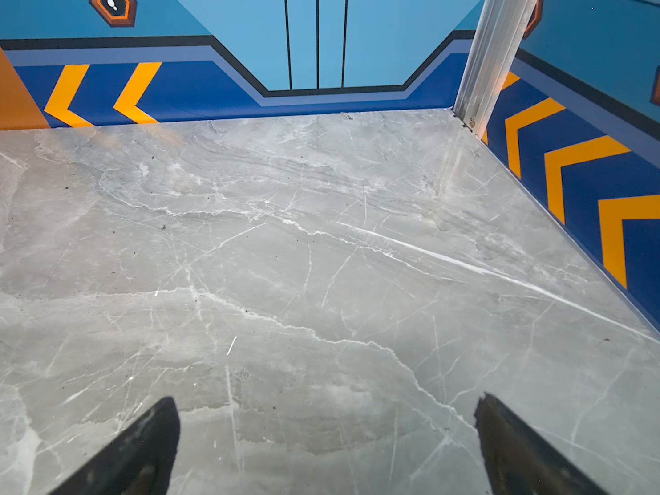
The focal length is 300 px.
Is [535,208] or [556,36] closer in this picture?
[535,208]

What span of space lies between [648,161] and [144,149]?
48.3cm

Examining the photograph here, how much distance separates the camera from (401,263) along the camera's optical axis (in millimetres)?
236

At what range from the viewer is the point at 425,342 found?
0.639 feet

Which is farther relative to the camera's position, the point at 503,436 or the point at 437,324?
the point at 437,324

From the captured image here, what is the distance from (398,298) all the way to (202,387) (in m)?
0.14

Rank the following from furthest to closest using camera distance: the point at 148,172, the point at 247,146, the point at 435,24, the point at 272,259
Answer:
the point at 435,24
the point at 247,146
the point at 148,172
the point at 272,259

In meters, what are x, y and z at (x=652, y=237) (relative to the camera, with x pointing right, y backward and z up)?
(0.275, -0.257, 0.008)

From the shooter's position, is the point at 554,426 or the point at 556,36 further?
the point at 556,36

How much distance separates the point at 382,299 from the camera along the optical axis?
0.21 meters

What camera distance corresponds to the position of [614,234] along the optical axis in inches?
11.30

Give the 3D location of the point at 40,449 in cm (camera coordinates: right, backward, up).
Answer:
(-14.6, -15.2, -9.5)

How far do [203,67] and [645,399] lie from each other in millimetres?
493

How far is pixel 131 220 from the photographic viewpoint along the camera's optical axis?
0.850ft

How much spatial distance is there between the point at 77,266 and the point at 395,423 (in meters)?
0.25

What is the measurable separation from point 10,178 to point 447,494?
0.43m

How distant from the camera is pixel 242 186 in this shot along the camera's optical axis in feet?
0.96

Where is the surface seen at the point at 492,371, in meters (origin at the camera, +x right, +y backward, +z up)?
(0.098, -0.184, -0.070)

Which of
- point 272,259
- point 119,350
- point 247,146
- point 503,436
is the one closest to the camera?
point 503,436

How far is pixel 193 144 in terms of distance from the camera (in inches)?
13.40

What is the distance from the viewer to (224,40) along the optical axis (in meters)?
0.36

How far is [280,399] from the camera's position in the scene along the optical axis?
17.1 centimetres

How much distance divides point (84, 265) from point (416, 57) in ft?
1.44
